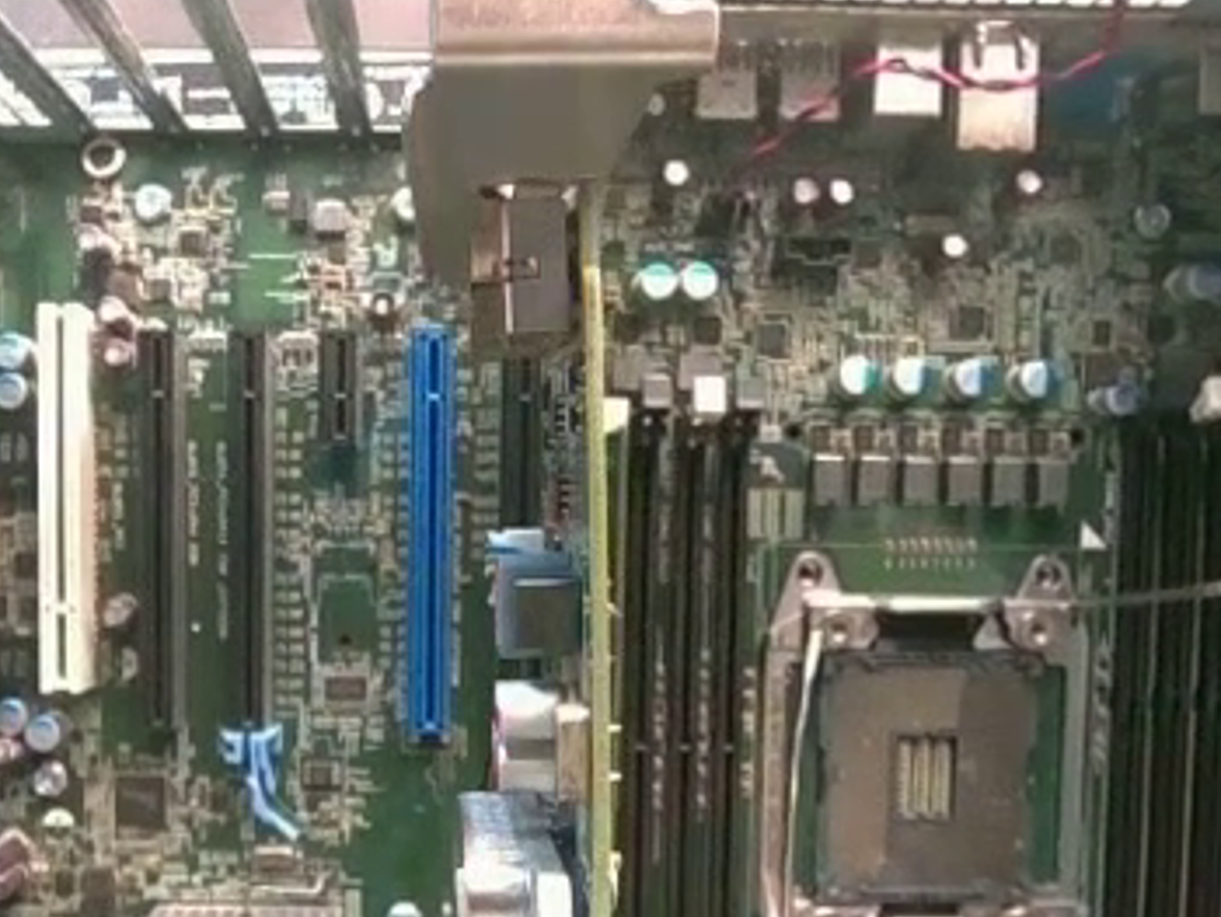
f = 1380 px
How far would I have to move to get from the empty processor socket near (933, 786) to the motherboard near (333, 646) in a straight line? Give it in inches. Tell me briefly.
About 5.7 in apart.
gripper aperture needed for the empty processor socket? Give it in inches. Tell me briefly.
Something like 1.9 in.
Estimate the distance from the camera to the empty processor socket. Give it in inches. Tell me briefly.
It's about 12.6 in away.
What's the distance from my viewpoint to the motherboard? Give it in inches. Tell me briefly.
12.5 in or so.
